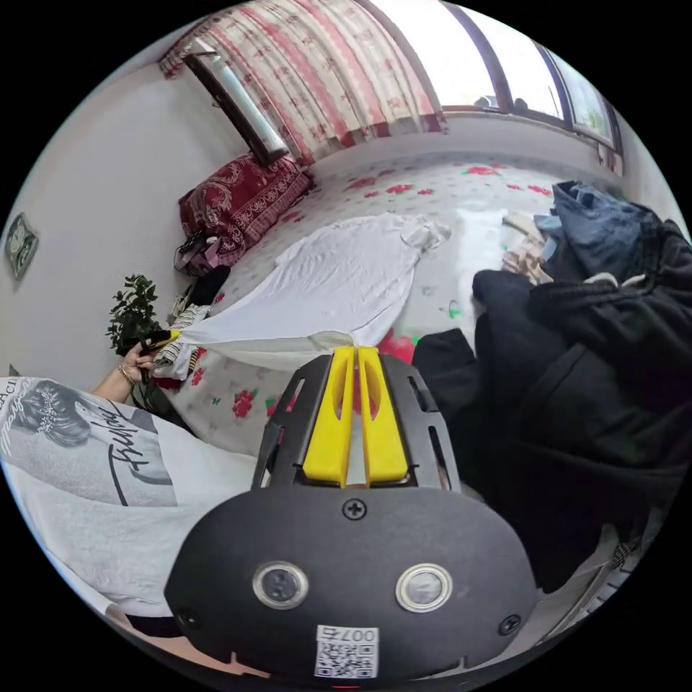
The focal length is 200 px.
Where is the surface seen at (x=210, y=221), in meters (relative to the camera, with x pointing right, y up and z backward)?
(-0.885, 0.871, -1.009)

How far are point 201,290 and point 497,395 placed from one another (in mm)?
1390

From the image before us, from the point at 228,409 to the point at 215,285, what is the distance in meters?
0.866

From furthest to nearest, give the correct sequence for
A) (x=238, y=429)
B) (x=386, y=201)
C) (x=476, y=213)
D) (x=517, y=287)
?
(x=386, y=201)
(x=476, y=213)
(x=238, y=429)
(x=517, y=287)

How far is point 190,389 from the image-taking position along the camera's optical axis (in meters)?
0.674

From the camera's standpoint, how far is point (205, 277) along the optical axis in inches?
43.43

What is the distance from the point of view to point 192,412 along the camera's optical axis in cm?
60.3

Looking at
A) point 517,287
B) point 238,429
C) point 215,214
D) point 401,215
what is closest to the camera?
point 517,287

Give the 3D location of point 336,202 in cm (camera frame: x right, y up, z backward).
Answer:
(-3.9, 94.1, -107.6)

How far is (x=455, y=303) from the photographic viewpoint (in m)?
0.423

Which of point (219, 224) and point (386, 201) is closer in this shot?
point (386, 201)

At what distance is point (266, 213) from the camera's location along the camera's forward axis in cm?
125.6

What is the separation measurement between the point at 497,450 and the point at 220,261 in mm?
1618

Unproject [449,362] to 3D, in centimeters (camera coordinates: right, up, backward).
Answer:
(19.3, -1.7, -34.1)

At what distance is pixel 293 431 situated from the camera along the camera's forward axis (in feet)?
0.234

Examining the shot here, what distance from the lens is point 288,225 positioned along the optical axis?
116.1 cm

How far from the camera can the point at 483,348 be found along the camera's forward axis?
1.044ft

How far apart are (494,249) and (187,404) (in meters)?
1.181

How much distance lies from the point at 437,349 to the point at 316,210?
123.2cm

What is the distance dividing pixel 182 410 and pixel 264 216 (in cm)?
139.1

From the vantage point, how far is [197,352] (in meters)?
0.775

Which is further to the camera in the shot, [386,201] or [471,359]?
[386,201]

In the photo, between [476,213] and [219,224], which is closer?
[476,213]
